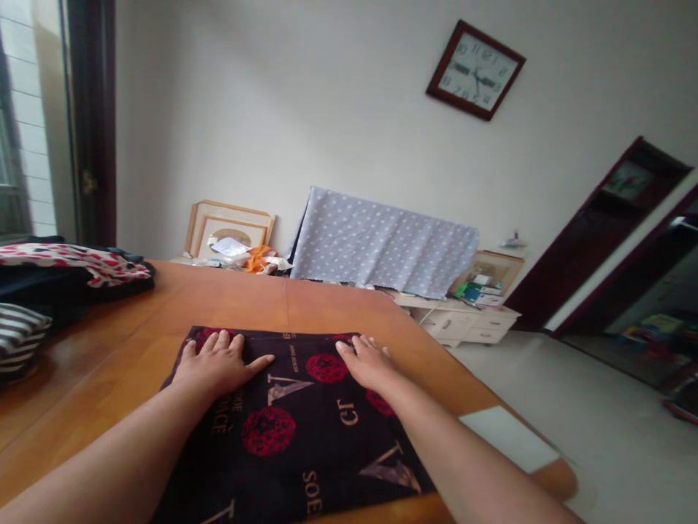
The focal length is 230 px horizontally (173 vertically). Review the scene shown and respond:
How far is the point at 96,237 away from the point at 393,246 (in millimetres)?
1679

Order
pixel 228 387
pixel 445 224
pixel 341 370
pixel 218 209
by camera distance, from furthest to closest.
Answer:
pixel 445 224 > pixel 218 209 > pixel 341 370 > pixel 228 387

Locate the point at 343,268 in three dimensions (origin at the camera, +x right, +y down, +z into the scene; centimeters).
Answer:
(-4.5, 5.7, 157.5)

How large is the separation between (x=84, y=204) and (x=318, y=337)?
1.39m

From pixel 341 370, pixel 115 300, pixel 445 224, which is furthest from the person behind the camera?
pixel 445 224

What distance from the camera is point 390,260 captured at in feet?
5.48

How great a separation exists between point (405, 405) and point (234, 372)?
253 mm

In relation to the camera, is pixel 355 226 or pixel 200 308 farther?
pixel 355 226

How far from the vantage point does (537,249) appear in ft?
7.98

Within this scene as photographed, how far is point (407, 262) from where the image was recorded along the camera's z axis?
5.701ft

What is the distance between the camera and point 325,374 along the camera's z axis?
0.41m

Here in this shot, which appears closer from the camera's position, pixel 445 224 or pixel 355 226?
pixel 355 226

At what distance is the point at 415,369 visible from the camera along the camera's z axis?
0.52 m

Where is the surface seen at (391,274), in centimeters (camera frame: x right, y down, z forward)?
(30.7, 12.3, 174.1)

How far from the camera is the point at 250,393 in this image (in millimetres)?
333

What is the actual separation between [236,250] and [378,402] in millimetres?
1353

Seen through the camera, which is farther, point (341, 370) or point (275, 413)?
point (341, 370)

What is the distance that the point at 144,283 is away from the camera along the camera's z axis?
56.2cm

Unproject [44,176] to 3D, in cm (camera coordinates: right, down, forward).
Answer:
(-141.3, -53.1, 97.8)

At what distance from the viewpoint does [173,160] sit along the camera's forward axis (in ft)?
4.56

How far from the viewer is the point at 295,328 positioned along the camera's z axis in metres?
0.56

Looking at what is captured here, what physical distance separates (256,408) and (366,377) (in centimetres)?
17.0

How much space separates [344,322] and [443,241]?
52.85 inches
